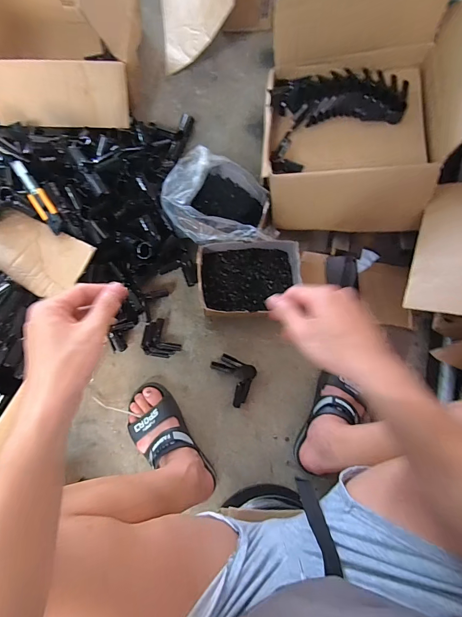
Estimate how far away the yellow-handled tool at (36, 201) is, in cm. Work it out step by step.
Opposite edges: (13, 160), (60, 232)
True size parallel to the image plane ~ 17.9 cm
Size in the image = sqrt((60 - 13)**2 + (232 - 160)**2) = 86 px
Focal length ~ 320 px
Depth = focal length * true size / size in the image = 320 * 17.9 / 86 = 66.6 cm
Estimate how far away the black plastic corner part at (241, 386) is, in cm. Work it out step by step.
Opposite edges: (221, 355), (246, 399)
True size parallel to the image plane ~ 11.0 cm
Size in the image = sqrt((246 - 221)**2 + (399 - 355)**2) = 51 px
Depth = focal length * true size / size in the image = 320 * 11.0 / 51 = 69.0 cm
